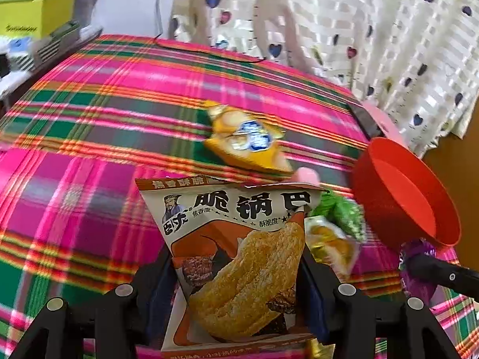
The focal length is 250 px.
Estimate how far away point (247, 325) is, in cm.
8.1
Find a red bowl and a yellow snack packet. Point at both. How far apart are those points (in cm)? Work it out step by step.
Red bowl: pixel (418, 192), depth: about 36.9 cm
Yellow snack packet: pixel (246, 142), depth: about 25.2 cm
Offset in the image plane: about 34.7 cm
Depth offset = 36.9 - 25.2 = 11.7 cm
Straight-line distance = sqrt(offset in the image plane^2 + depth offset^2) = sqrt(34.7^2 + 11.7^2) = 36.6 cm
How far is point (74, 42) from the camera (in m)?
0.46
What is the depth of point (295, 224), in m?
0.09
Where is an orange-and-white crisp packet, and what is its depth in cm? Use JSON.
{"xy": [235, 239], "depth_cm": 9.4}
